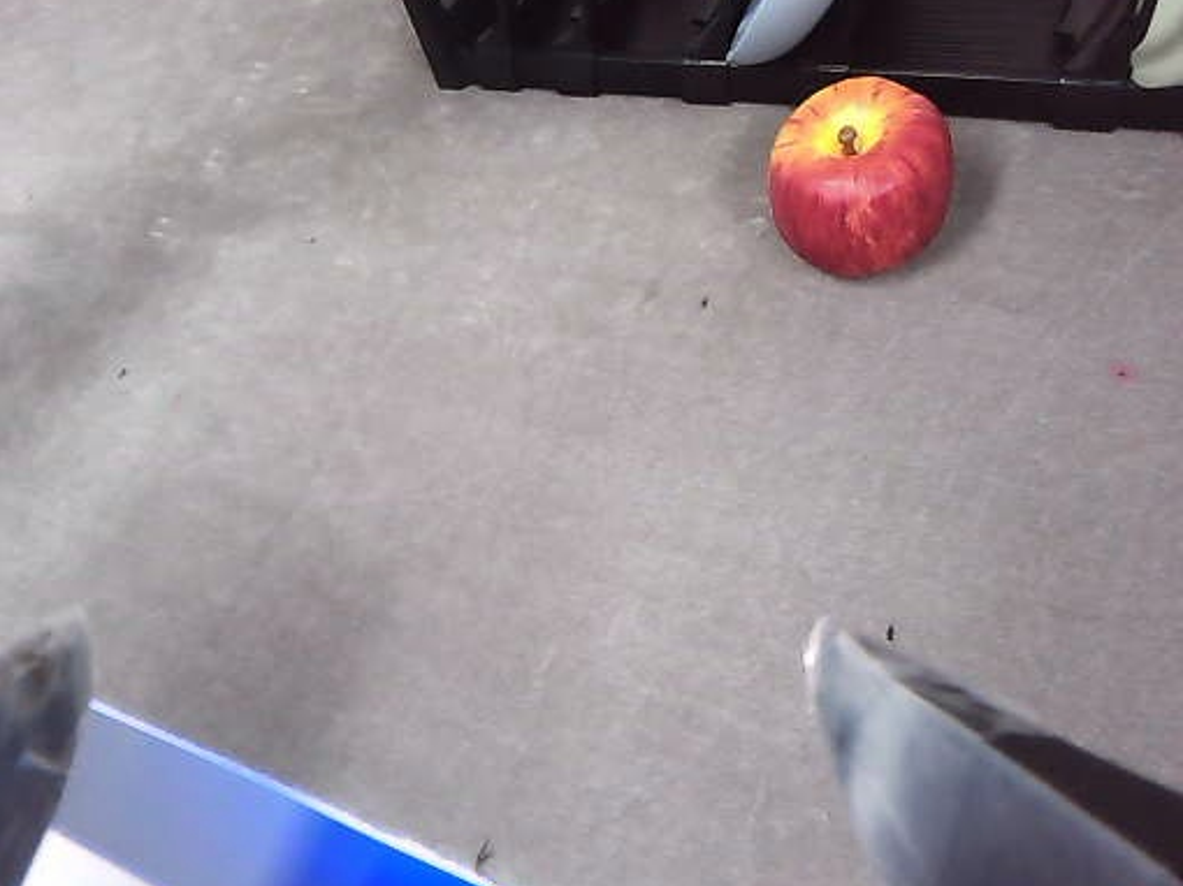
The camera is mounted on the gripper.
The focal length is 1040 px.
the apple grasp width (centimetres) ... 7.1
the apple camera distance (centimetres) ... 39.1
